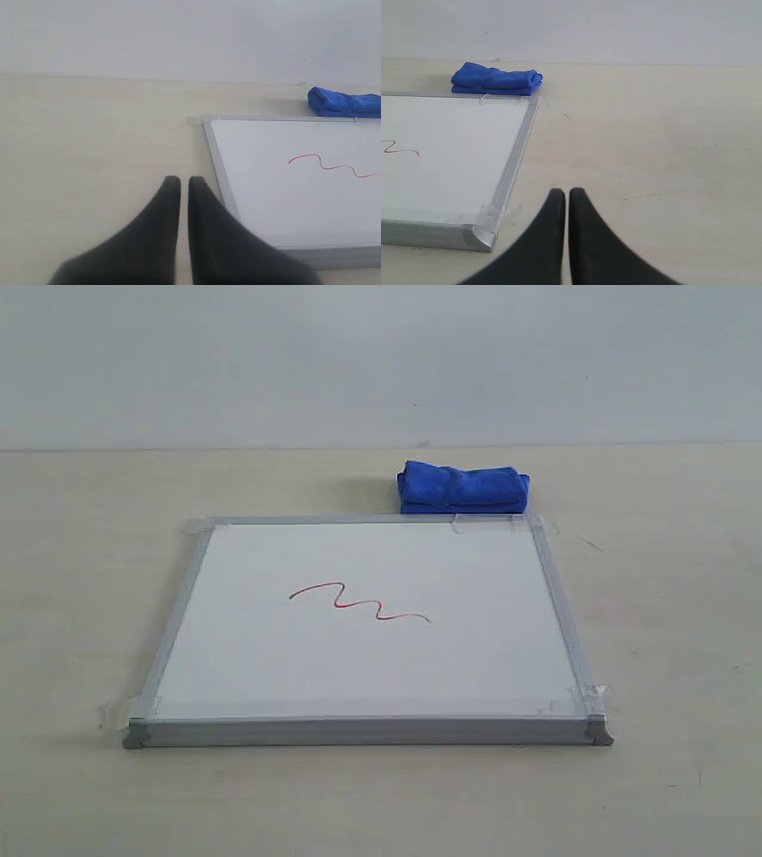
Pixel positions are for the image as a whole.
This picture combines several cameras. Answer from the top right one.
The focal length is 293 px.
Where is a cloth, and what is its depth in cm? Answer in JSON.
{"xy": [497, 79], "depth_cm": 53.4}
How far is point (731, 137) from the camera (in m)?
0.437
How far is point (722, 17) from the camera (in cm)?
58.1
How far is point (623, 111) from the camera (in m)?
0.501
